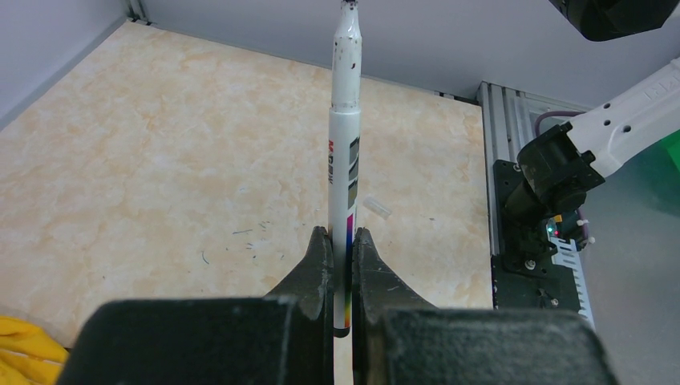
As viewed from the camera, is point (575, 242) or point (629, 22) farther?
point (575, 242)

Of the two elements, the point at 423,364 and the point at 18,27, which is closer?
the point at 423,364

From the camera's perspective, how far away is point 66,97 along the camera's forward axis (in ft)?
1.745

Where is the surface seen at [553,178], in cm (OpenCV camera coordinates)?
(24.1, -1.6, 39.9)

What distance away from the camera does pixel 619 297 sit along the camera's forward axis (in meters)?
0.463

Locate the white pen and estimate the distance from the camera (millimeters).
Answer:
[344, 160], 109 millimeters

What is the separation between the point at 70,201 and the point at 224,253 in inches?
8.24

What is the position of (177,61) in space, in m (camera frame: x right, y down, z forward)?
(-0.301, -0.235, 0.615)

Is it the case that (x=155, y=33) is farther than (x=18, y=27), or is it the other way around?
(x=155, y=33)

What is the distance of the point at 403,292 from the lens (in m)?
0.080

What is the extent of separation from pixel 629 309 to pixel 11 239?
77.2 cm

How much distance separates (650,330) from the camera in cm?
44.1

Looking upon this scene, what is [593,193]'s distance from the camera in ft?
1.859

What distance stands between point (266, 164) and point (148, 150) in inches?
6.65

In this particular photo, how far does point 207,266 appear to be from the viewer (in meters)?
0.412

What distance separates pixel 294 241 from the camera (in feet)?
1.465

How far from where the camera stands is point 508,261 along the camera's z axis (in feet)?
1.515
